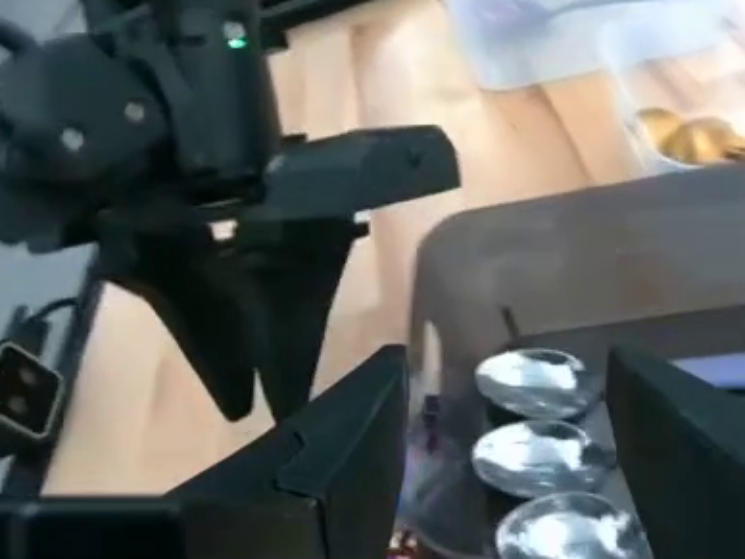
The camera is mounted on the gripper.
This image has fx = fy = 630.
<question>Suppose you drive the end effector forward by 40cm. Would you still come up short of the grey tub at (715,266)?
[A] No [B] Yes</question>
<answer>[A]</answer>
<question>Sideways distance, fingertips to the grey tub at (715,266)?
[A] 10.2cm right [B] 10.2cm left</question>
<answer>[A]</answer>
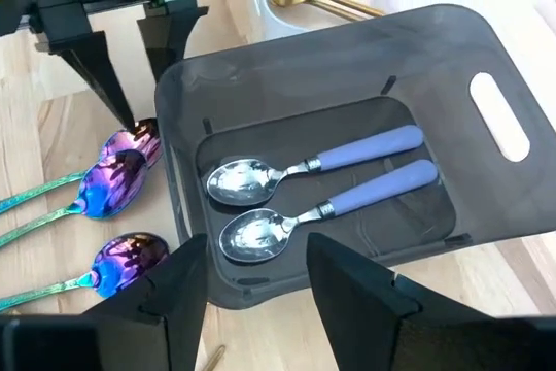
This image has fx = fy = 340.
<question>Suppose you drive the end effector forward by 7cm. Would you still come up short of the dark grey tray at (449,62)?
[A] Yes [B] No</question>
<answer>[A]</answer>
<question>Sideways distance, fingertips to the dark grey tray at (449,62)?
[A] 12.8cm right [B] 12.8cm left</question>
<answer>[A]</answer>
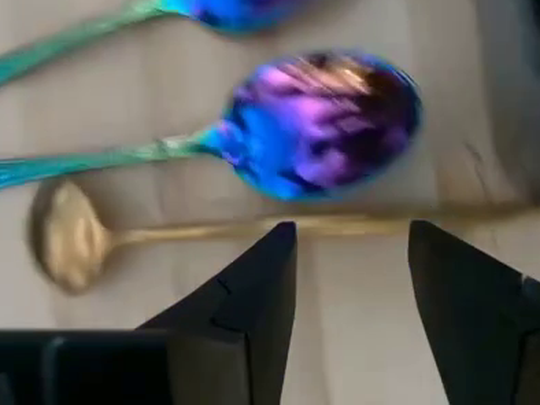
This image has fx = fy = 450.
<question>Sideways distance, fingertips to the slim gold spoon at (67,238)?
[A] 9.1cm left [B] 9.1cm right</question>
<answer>[A]</answer>
